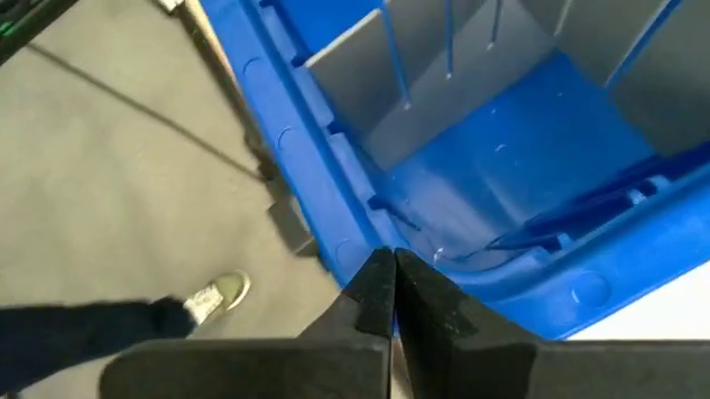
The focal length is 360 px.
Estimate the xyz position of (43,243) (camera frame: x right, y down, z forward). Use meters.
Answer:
(-1.032, 0.146, 1.199)

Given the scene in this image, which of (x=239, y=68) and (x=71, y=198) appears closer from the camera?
(x=239, y=68)

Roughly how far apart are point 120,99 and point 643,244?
147.8cm

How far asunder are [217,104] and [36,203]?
71.4 centimetres

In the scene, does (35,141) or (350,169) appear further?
(35,141)

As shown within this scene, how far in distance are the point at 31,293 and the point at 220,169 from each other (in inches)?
29.40

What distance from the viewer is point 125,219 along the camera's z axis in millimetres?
1160

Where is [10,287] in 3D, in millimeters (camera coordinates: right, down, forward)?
(-1130, 289, 1193)

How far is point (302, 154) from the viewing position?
147 millimetres

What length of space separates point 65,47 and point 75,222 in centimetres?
65.0

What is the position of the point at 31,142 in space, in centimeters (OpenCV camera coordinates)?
(-113.0, -19.8, 126.8)

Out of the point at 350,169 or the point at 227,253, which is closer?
the point at 350,169

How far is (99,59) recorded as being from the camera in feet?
4.174

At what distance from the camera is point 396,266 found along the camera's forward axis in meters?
0.091

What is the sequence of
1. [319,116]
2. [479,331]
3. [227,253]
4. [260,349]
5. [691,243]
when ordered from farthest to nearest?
[227,253], [319,116], [691,243], [479,331], [260,349]

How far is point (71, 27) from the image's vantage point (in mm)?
1317

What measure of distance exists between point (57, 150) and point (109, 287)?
0.521 meters

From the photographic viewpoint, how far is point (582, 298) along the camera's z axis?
4.49 inches

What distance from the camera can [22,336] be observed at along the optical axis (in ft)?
2.060

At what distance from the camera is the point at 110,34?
4.206 feet

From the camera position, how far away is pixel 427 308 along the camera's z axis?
69 mm

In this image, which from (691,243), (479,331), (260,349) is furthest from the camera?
(691,243)

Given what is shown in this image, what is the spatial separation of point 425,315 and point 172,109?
4.321 ft
